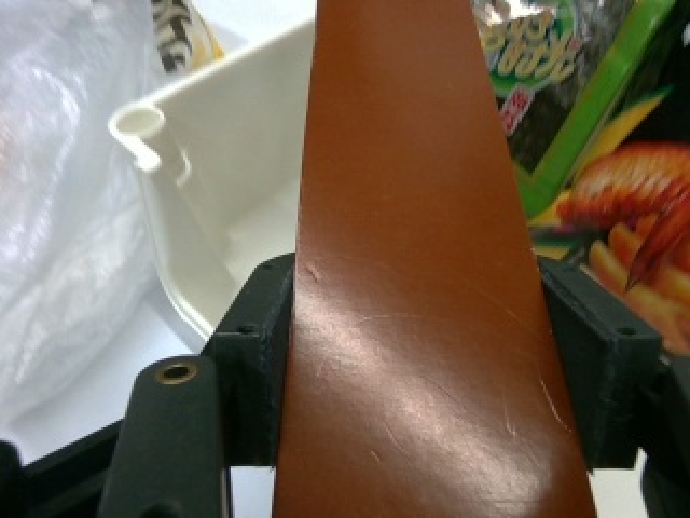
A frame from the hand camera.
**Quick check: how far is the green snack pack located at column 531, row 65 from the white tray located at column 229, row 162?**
about 6 inches

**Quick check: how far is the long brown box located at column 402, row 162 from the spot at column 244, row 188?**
about 5 inches

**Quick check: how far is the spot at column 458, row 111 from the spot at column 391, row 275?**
about 2 inches

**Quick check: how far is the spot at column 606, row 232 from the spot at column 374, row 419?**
about 5 inches

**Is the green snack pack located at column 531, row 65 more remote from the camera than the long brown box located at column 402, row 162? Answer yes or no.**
yes

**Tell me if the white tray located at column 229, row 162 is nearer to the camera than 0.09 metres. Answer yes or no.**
no

